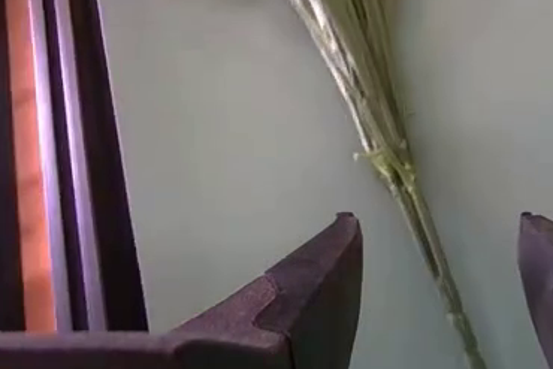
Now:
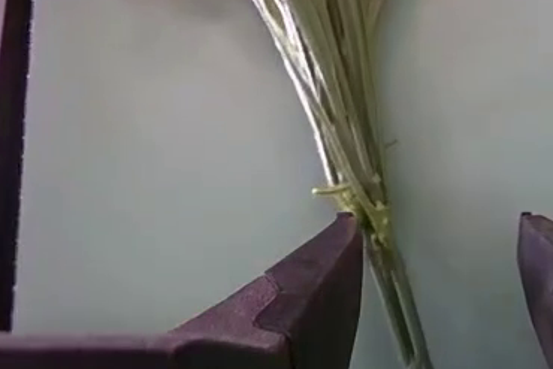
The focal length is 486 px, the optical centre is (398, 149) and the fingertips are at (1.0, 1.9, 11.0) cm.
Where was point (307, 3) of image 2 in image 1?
out of view
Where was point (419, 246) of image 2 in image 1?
[440, 195]
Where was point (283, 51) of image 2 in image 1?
[318, 41]
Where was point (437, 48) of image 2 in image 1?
[447, 27]
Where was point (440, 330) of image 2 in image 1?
[462, 258]
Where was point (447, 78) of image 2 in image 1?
[457, 53]
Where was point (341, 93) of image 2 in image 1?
[370, 76]
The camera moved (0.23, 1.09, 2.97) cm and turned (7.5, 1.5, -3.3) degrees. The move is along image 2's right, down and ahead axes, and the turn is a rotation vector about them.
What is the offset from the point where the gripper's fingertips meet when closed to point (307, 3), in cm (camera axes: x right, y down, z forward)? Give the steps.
Match in image 1: out of view, so can't triangulate
Depth ≈ 12.9 cm
Right of the camera = (x - centre x) · depth / focal length = (307 - 398) · 12.9 / 486 = -2.4 cm
Down from the camera = (y - centre y) · depth / focal length = (3 - 149) · 12.9 / 486 = -3.9 cm
From the fingertips = (right, down, depth) - fingertips = (-2.4, -3.9, 12.9) - (1.0, 1.9, 11.0) = (-3.4, -5.8, 1.9) cm
If I closed now, would that point be between the fingertips? no
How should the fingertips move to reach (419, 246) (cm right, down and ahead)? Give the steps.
Match in image 1: (440, 195)
Lens distortion: small
Without the rotation = (440, 195) rotated by (-7.5, -1.5, 3.3) degrees = (423, 262)
Shift in y = 262 - 246 = 16 px
Pixels from centre = 262 - 149 = 113 px
Depth = (focal length · move down - pixels from centre · move ahead) / shift = (486 · 1.09 - 113 · 2.97) / 16 = (529.74 - 335.61) / 16 = 194.13 / 16 = 12.1 cm
Right of the camera = (x - centre x) · depth / focal length = (419 - 398) · 12.1 / 486 = 0.5 cm
Down from the camera = (y - centre y) · depth / focal length = (246 - 149) · 12.1 / 486 = 2.4 cm
From the fingertips = (right, down, depth) - fingertips = (0.5, 2.4, 12.1) - (1.0, 1.9, 11.0) = (-0.5, 0.5, 1.1) cm
If I closed now, would that point be between the fingertips? maybe
